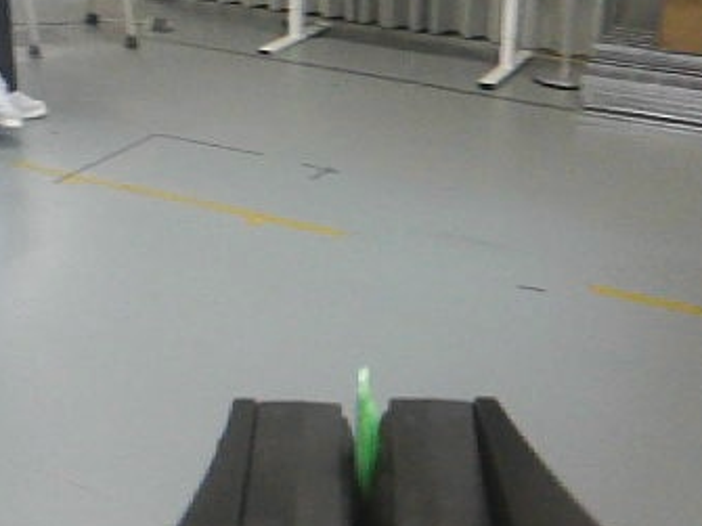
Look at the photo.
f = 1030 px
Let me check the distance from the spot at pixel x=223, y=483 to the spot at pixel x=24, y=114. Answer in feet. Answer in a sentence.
A straight line from the spot at pixel x=223, y=483 to the spot at pixel x=24, y=114 would be 12.2ft long.
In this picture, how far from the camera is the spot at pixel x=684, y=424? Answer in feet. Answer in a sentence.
The camera sees the spot at pixel x=684, y=424 at a depth of 6.8ft.
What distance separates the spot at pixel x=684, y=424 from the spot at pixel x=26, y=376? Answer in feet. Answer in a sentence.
As the crow flies, the spot at pixel x=684, y=424 to the spot at pixel x=26, y=376 is 4.3ft.
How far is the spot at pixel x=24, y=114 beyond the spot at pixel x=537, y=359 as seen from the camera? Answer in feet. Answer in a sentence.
The distance from the camera to the spot at pixel x=24, y=114 minus the distance to the spot at pixel x=537, y=359 comes out to 4.4ft.
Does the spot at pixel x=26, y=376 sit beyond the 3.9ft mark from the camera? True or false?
True.
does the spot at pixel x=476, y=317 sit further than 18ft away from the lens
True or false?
False.
